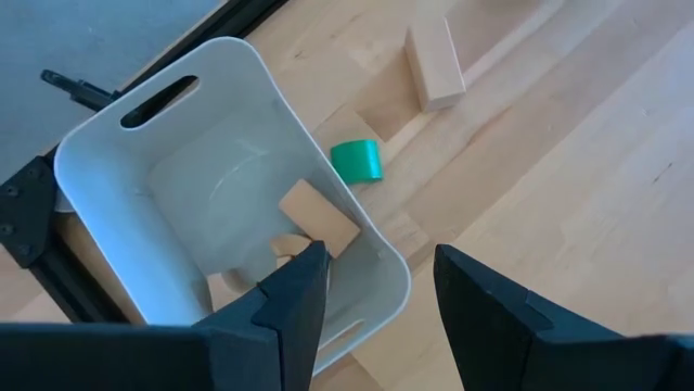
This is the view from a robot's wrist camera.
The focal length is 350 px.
Q: Which side of centre, right or left, is the only one the part of the white bin at column 175, row 184 is absent from?
A: right
Q: If the hand sits mid-frame, which side of it, right or left, has less room to spare because of the white bin at column 175, row 184?
A: left
